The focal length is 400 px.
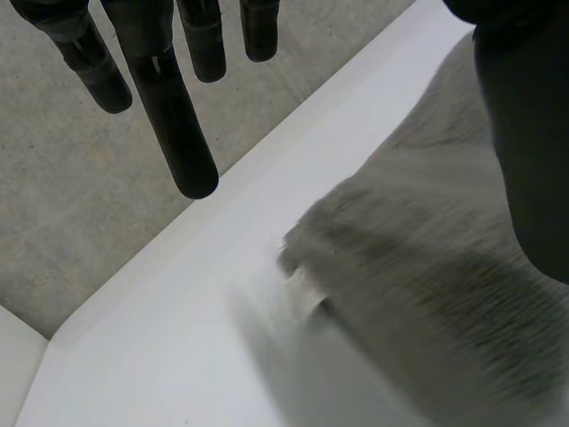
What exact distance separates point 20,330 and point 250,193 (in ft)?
1.32

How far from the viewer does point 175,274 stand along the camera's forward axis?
0.44 m

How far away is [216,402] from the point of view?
0.751 feet

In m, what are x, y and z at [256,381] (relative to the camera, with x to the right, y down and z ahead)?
(-0.016, 0.093, 0.219)

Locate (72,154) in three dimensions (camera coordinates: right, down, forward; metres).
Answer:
(-0.317, -0.088, 0.577)

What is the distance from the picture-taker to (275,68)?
2.159 feet

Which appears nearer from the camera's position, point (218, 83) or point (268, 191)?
point (268, 191)

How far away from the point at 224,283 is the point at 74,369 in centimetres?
23.3

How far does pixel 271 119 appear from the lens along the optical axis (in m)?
0.67

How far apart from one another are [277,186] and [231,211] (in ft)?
0.24

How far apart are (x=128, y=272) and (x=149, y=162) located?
0.17 m

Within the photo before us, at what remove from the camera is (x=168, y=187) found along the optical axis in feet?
2.09

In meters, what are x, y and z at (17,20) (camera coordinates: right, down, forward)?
(-0.364, -0.263, 0.521)

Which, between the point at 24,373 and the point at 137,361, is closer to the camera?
the point at 137,361

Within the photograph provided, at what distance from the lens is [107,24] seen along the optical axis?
1.834 ft

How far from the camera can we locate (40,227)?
0.58 metres

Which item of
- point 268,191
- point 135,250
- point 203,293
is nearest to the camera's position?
point 203,293

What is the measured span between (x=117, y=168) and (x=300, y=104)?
316 millimetres

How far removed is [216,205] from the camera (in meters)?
0.54

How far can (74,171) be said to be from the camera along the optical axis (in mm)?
583

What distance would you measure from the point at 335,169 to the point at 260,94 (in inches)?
13.60

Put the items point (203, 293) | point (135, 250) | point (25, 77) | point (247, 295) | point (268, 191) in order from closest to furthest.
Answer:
point (247, 295), point (203, 293), point (268, 191), point (25, 77), point (135, 250)
